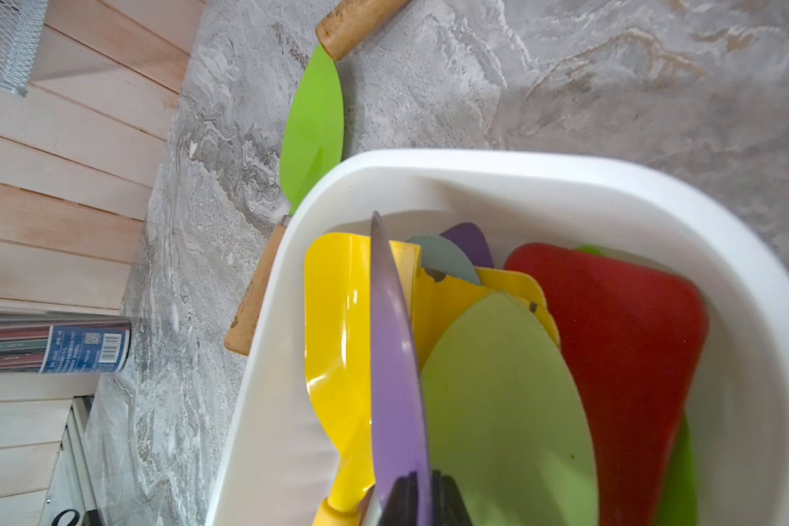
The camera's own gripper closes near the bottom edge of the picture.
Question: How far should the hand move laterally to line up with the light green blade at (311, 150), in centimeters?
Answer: Left 8.1 cm

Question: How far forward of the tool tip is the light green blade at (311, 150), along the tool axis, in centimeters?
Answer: 20.2 cm

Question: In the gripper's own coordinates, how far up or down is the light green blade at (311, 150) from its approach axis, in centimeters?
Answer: Up 5.3 cm

